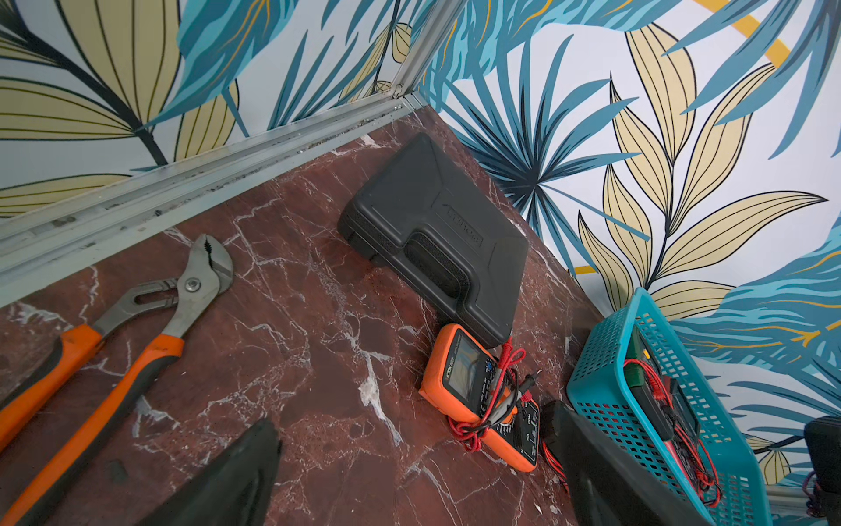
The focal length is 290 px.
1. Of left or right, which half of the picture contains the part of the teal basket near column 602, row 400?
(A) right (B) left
A
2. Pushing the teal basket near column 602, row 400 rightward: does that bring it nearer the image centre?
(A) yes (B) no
B
